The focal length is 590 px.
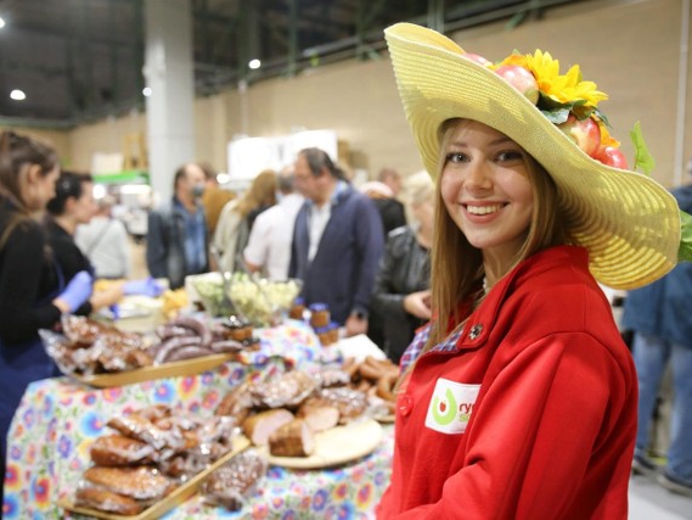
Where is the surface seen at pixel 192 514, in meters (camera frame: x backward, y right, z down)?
(-1.52, -0.39, 0.65)

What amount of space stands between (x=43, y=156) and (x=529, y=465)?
230 centimetres

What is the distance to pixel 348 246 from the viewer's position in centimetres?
351

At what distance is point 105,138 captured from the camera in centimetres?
1577

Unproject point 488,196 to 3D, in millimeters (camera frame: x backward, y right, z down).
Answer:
(-979, 236, -105)

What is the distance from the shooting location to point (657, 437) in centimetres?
379

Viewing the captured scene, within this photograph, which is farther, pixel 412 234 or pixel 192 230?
pixel 192 230

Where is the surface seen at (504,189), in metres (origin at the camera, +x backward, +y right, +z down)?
(-0.95, 0.25, -0.11)

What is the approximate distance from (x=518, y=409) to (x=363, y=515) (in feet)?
3.81

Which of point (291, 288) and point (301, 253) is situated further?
point (301, 253)

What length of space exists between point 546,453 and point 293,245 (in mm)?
3210

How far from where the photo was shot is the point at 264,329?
2474 mm

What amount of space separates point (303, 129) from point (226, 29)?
3678 mm

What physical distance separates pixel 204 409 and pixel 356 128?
6.96 meters

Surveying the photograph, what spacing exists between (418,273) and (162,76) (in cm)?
716

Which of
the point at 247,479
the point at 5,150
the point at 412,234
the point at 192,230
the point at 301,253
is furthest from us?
the point at 192,230

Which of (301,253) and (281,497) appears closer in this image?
(281,497)

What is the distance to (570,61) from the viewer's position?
5.78 metres

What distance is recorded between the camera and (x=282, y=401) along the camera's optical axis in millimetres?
1932

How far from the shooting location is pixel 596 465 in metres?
0.86

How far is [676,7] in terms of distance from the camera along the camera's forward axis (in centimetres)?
521

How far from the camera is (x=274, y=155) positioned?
912 cm

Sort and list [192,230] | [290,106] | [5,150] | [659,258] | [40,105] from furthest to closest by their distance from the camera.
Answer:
[40,105] → [290,106] → [192,230] → [5,150] → [659,258]
